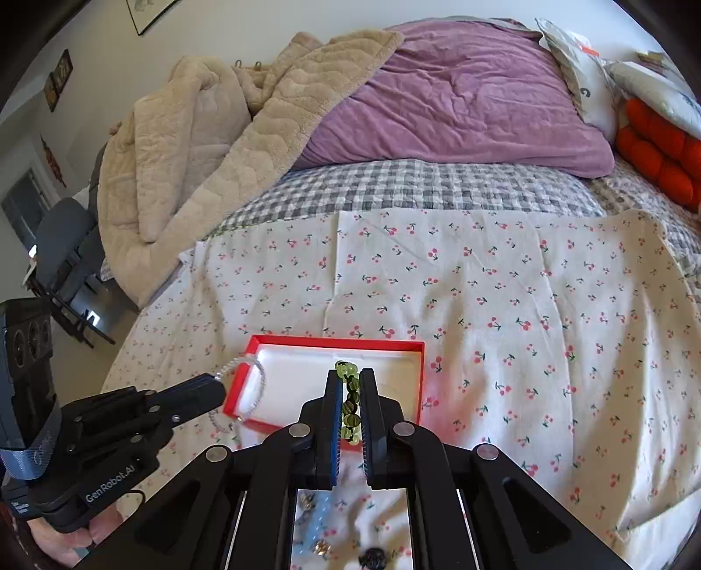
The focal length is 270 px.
**Question:** need distance pixel 534,378 to the purple duvet @ 460,97
Tell me briefly.
**Answer:** About 55.9 cm apart.

**Question:** please estimate depth for the cherry-print sheet @ 526,307
Tell me briefly.
**Answer:** Somewhere near 25.7 cm.

**Question:** Report the point-to-point distance between pixel 183,428 and the cherry-print sheet @ 526,307. Tell me briefly.
**Answer:** Just about 44.1 cm.

**Question:** Let me know the depth of the purple duvet @ 460,97. Tell me briefly.
**Answer:** Roughly 41.1 cm.

